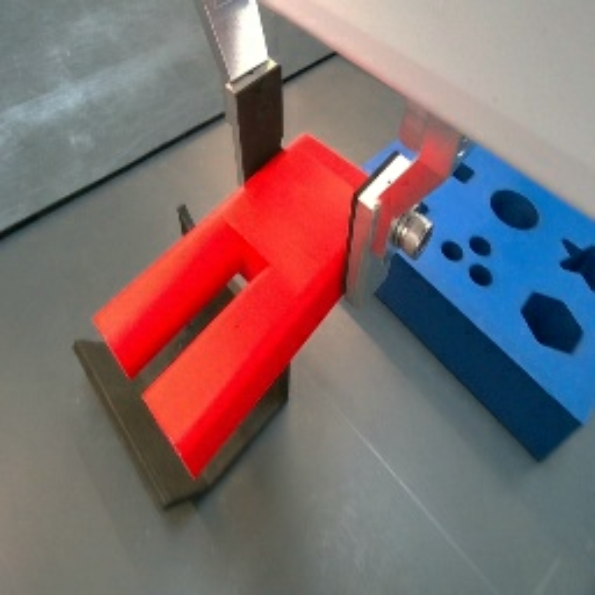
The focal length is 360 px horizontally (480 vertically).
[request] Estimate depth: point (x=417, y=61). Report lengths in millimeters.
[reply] The camera is 72 millimeters from point (x=417, y=61).
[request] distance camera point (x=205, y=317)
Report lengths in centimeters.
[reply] It's about 30.7 centimeters away.
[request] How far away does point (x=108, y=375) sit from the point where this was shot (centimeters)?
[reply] Its depth is about 25.6 centimeters.
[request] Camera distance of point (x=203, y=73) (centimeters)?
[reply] 46.1 centimeters.
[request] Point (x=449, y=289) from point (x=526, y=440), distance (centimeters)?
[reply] 10.1 centimeters
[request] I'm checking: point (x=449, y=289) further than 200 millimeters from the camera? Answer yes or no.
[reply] Yes.
